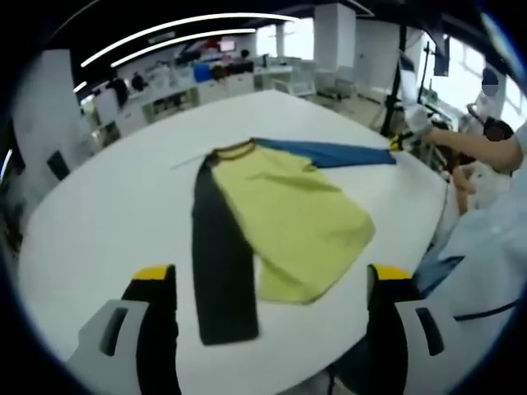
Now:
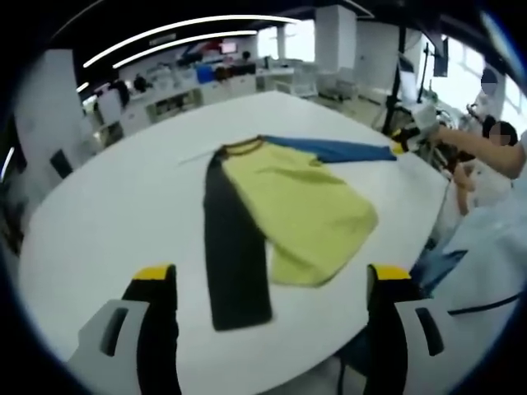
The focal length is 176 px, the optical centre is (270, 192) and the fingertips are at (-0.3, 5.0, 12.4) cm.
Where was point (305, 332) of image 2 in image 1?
[293, 349]
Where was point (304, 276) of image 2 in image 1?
[293, 292]
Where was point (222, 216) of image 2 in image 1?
[211, 225]
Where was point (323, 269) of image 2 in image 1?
[313, 285]
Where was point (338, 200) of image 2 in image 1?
[333, 209]
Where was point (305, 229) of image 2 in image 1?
[296, 242]
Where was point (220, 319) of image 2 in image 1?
[208, 333]
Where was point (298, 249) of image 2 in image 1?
[288, 264]
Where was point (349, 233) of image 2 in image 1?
[343, 246]
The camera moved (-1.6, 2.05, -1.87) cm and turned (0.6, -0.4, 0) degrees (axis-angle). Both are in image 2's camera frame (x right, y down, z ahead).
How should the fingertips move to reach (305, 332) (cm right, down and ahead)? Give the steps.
Match in image 1: (293, 349)
Lens distortion: too large to triangulate
Depth ≈ 17.8 cm
Right of the camera ≈ 4.7 cm
Down from the camera ≈ 19.1 cm
Offset = (right, down, depth) - fingertips = (4.7, 19.1, 17.8) - (-0.3, 5.0, 12.4) = (5.0, 14.1, 5.4) cm
If I closed now, would that point be between the fingertips? no
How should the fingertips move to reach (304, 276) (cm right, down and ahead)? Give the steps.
Match in image 1: (293, 292)
Lens distortion: too large to triangulate
Depth ≈ 23.8 cm
Right of the camera ≈ 5.1 cm
Down from the camera ≈ 12.5 cm
Offset = (right, down, depth) - fingertips = (5.1, 12.5, 23.8) - (-0.3, 5.0, 12.4) = (5.4, 7.5, 11.4) cm
If I closed now, would that point be between the fingertips? no
